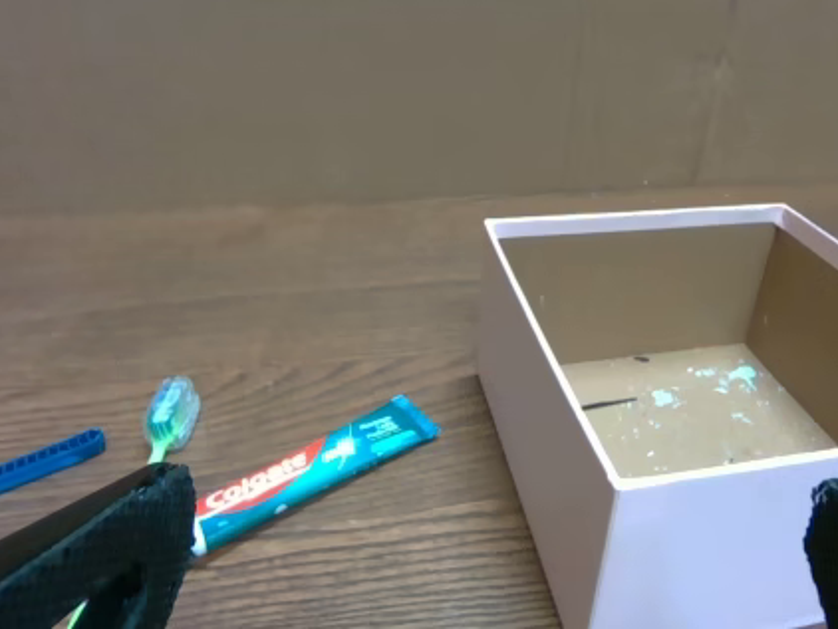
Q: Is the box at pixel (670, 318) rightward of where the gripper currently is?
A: Yes
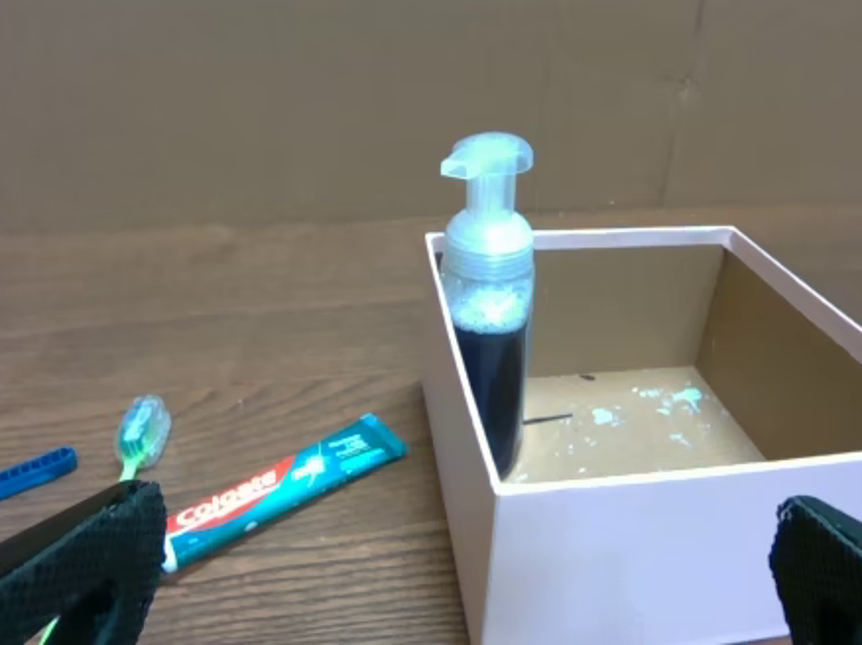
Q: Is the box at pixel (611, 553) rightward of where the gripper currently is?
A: Yes
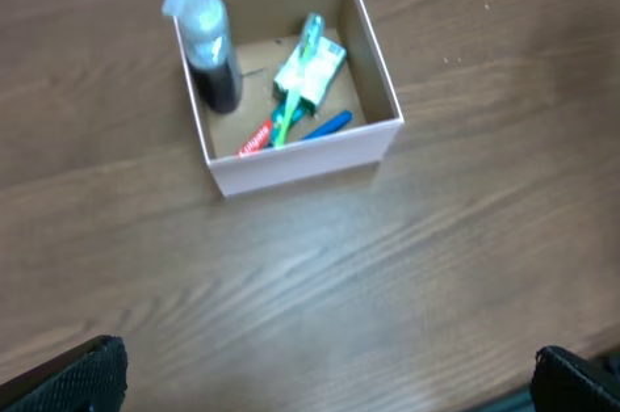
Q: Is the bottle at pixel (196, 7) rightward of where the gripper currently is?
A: No
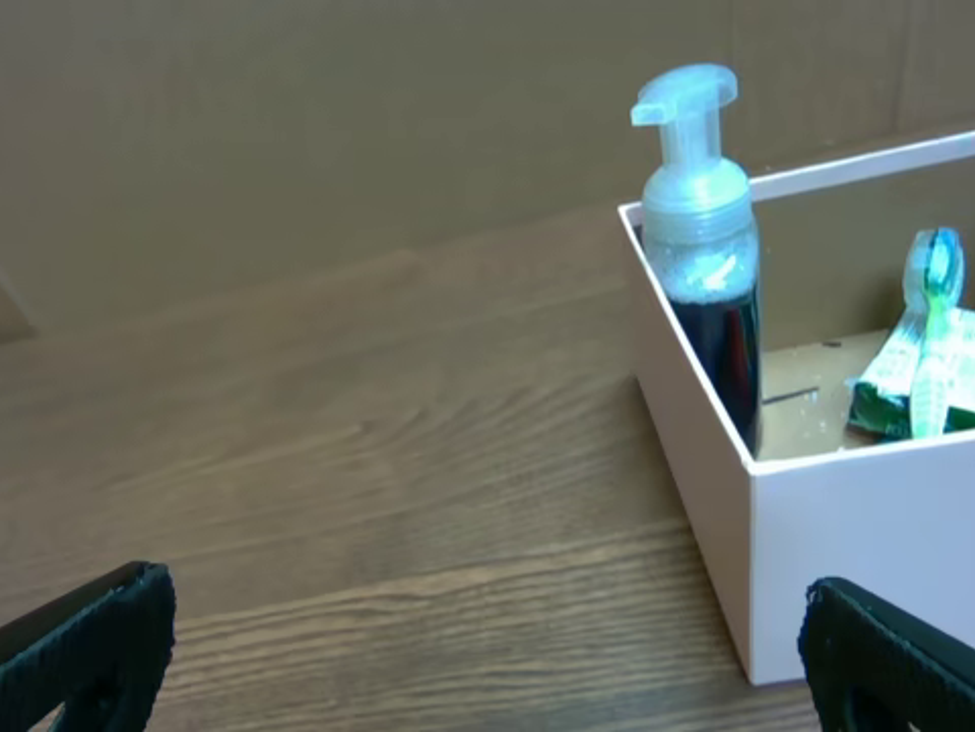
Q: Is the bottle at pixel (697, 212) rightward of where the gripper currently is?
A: Yes
